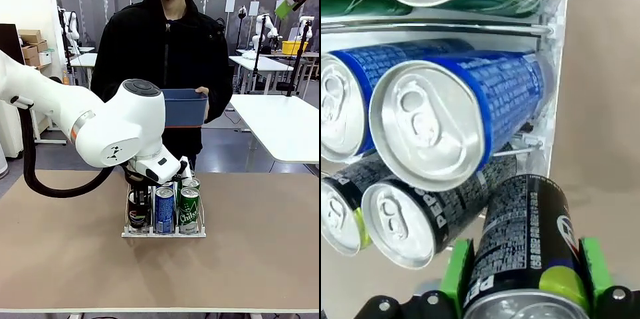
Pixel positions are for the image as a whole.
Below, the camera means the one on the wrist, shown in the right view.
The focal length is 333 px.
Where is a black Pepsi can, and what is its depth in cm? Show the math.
Pixel: (518, 233)
Edges: (471, 271), (582, 271)
Span in pixels = 582 - 471 = 111 px
Real span: about 4.4 cm
Distance from the camera = focal length * real span / span in pixels = 333 * 4.4 / 111 = 13.2 cm
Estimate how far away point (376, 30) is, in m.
0.266
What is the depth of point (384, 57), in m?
0.147
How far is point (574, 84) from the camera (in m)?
0.246
